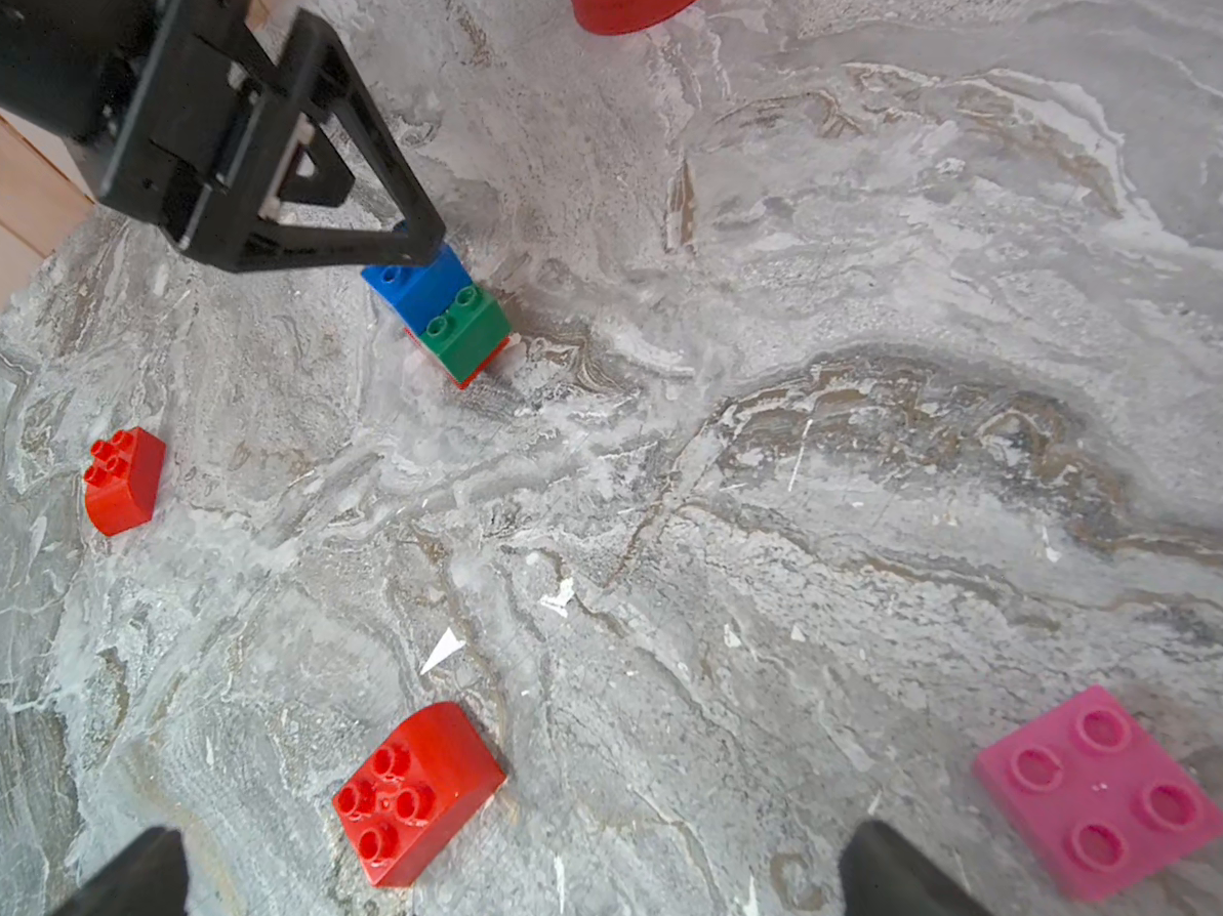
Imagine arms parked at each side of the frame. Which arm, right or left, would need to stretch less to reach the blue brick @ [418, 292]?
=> left
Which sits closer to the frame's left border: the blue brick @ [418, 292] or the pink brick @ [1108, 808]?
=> the blue brick
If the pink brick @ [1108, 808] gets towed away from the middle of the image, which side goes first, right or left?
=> right
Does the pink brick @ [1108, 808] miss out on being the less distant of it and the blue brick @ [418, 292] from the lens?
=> no
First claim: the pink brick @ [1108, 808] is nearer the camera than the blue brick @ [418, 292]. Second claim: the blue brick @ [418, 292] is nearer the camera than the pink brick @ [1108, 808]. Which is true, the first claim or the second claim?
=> the first claim
